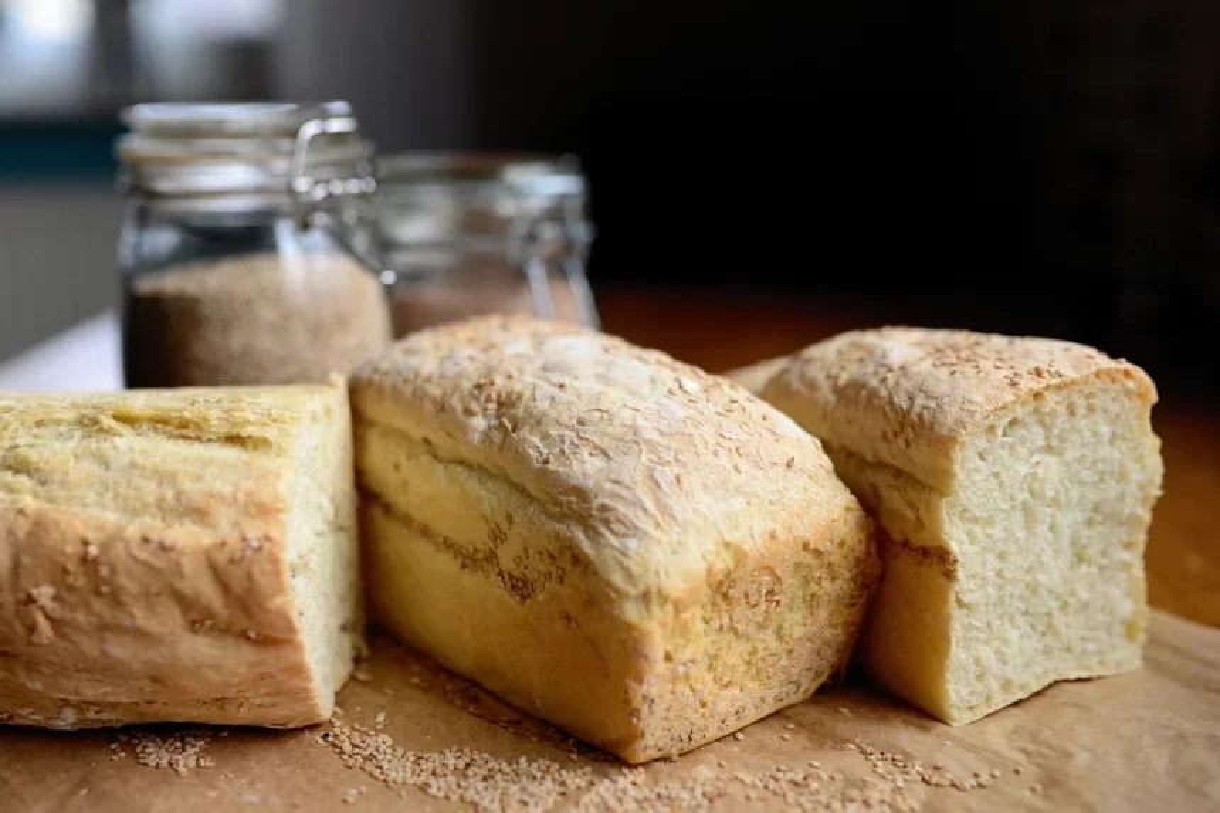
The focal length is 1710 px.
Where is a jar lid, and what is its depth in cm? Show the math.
Location: (237, 146)
Endpoints: (115, 149), (368, 144)
Size in the image = sqrt((368 - 115)^2 + (149 - 144)^2) = 253 px
Physical size: about 10.2 cm
Distance = focal length * physical size / size in the image = 1710 * 10.2 / 253 = 68.9 cm
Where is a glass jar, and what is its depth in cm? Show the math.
Location: (247, 244)
Endpoints: (233, 105), (258, 383)
Size in the image = sqrt((258 - 233)^2 + (383 - 105)^2) = 279 px
Physical size: about 11.2 cm
Distance = focal length * physical size / size in the image = 1710 * 11.2 / 279 = 68.6 cm
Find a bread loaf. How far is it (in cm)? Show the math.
Location: (603, 534)
Endpoints: (356, 415), (846, 649)
Size in the image = sqrt((846 - 356)^2 + (649 - 415)^2) = 543 px
Physical size: about 17.6 cm
Distance = focal length * physical size / size in the image = 1710 * 17.6 / 543 = 55.4 cm
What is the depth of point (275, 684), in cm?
53.9
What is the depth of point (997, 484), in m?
0.555
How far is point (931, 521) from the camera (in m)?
0.556
